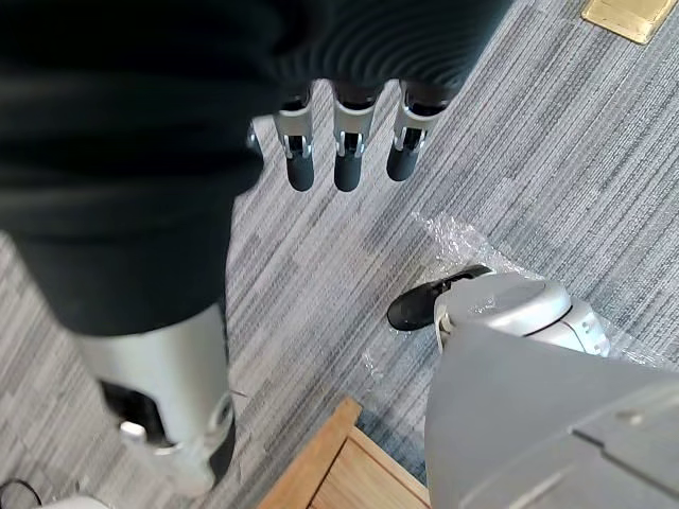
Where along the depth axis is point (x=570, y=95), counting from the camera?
about 54.2 centimeters
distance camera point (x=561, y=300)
about 24.3 centimeters
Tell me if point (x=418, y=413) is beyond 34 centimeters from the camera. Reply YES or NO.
YES
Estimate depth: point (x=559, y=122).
about 54.6 centimeters
